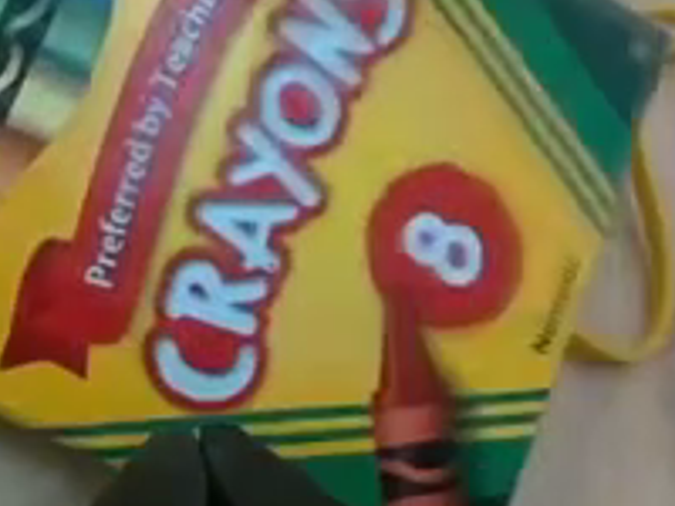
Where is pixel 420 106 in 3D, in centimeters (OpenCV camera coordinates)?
(0.8, -1.5, 11.4)

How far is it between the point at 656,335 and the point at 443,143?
61 mm

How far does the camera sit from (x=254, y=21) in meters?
0.108

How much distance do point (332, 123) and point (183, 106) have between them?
15mm

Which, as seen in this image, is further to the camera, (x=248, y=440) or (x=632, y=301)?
(x=632, y=301)

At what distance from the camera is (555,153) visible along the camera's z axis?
0.120 meters

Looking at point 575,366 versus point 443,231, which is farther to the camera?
point 575,366

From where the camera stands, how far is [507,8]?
0.120 metres

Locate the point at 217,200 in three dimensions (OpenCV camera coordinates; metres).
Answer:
(-0.012, -0.005, 0.105)

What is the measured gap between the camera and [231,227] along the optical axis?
4.17 inches

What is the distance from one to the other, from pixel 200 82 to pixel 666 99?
4.10 inches

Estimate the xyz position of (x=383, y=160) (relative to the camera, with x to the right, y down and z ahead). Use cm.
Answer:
(0.4, -0.9, 11.2)

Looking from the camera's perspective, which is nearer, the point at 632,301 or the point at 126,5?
the point at 126,5

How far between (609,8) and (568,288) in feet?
0.102

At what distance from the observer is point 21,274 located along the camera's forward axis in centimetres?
9.8

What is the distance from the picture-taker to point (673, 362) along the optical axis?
0.164m

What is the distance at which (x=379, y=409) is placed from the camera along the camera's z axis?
4.32 inches

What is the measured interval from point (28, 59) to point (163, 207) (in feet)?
0.062

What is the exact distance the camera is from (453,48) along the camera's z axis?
117 mm

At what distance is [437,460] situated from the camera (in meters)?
0.112
